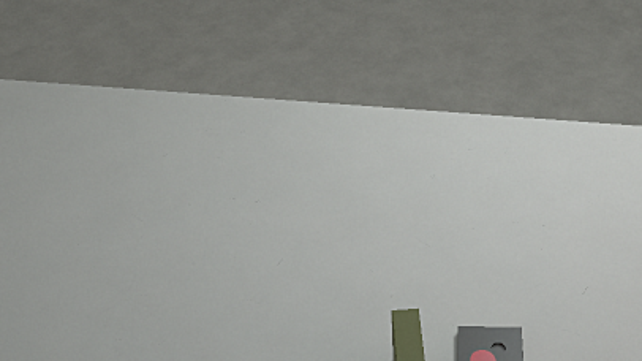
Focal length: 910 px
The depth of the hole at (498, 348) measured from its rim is 3mm.
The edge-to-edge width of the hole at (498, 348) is 13mm.
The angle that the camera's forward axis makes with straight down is 47 deg.
